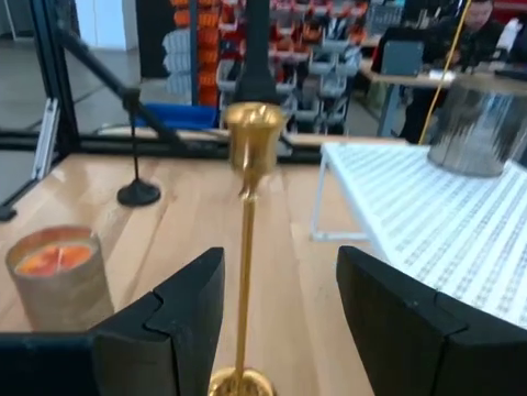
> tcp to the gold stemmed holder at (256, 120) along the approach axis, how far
Looks like 6.9 cm.
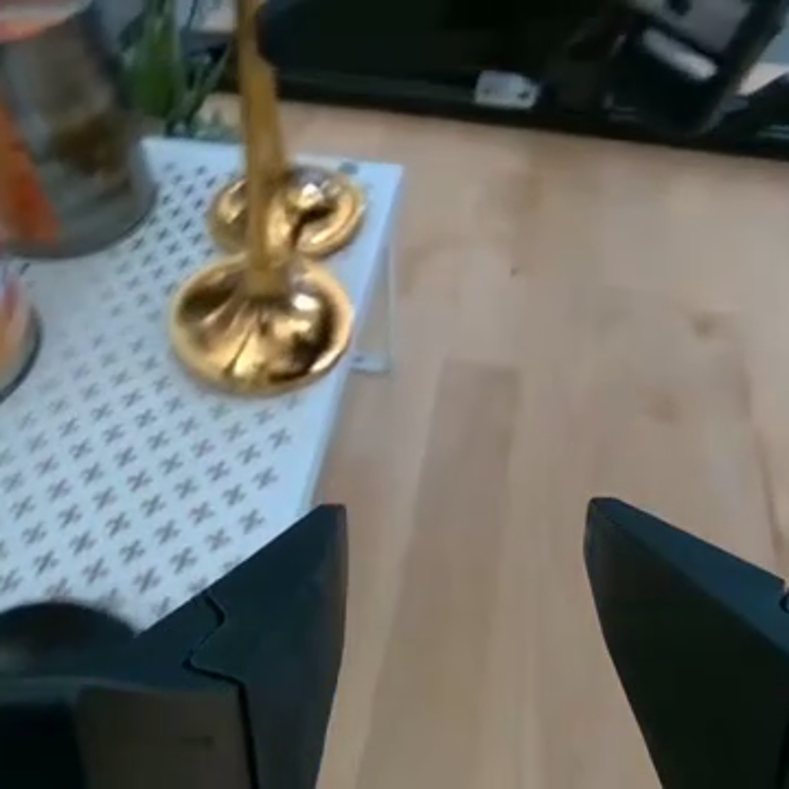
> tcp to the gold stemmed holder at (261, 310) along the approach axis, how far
Looks like 15.2 cm.
